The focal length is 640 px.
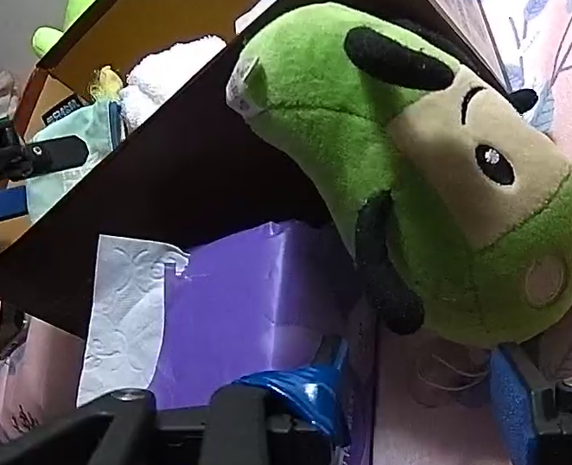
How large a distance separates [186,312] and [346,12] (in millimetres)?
129

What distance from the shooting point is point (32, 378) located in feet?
1.754

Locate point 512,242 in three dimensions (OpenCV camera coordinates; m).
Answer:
(0.063, 0.003, 0.174)

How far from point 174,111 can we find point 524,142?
0.447 feet

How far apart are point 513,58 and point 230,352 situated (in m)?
0.187

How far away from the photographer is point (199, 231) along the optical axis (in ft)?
1.017

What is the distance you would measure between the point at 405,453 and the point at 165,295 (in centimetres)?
11.3

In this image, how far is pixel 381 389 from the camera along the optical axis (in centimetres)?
25.5

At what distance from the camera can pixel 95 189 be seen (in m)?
0.283

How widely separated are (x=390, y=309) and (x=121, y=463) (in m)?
0.104

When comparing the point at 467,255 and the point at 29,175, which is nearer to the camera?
the point at 467,255

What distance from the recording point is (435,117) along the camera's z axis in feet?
0.585

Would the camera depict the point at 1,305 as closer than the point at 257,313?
No

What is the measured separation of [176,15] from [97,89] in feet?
0.268

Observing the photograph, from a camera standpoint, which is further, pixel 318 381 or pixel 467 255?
pixel 467 255

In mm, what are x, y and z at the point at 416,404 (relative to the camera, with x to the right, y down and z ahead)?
(48, 67, 239)

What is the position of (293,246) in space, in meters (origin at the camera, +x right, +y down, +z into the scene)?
(0.003, 0.005, 0.244)

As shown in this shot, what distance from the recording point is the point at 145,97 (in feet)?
1.247

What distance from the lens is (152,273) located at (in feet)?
0.900

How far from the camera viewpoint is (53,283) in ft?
1.164

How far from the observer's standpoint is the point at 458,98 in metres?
0.184

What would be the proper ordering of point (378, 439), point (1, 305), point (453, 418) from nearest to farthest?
point (453, 418), point (378, 439), point (1, 305)

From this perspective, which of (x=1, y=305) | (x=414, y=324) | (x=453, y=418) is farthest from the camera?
(x=1, y=305)
